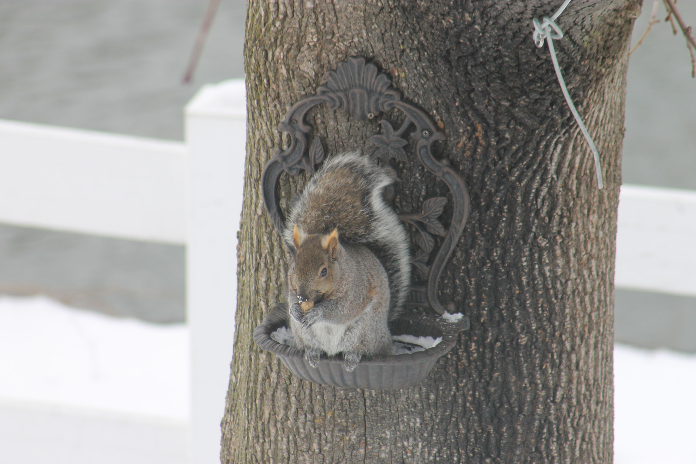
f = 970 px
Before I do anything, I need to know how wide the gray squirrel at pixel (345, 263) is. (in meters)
0.120 m
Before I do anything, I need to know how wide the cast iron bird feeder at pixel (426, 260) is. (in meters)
0.191 m
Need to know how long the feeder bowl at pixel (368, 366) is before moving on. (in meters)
0.192 m
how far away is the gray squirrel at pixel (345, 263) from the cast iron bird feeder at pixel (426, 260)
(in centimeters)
11.6 cm
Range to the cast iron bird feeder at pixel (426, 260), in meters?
1.038 m
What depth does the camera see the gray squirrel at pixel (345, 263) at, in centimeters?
96.1 cm
